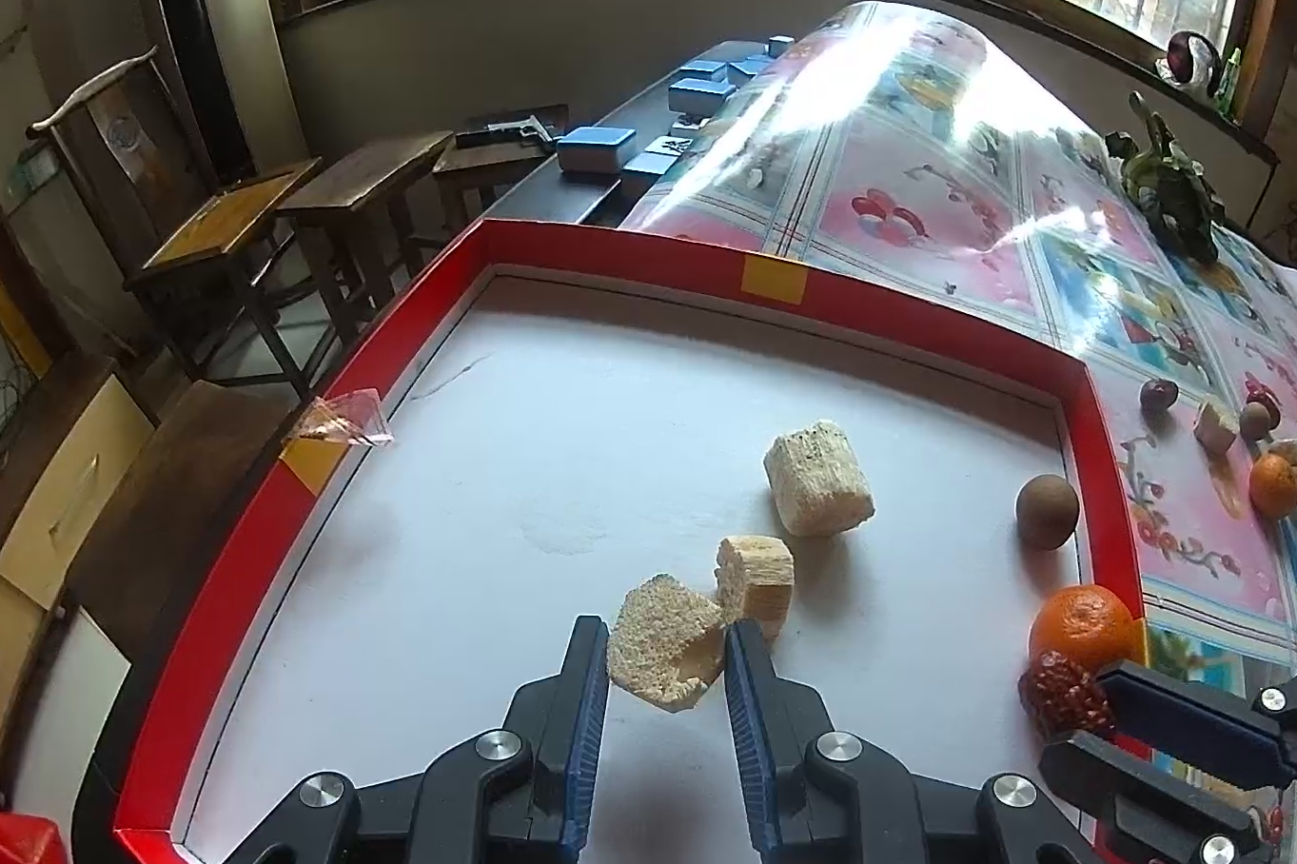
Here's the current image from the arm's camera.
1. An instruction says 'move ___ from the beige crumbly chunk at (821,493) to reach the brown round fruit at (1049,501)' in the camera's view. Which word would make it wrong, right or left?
left
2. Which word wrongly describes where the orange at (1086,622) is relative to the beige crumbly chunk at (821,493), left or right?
left
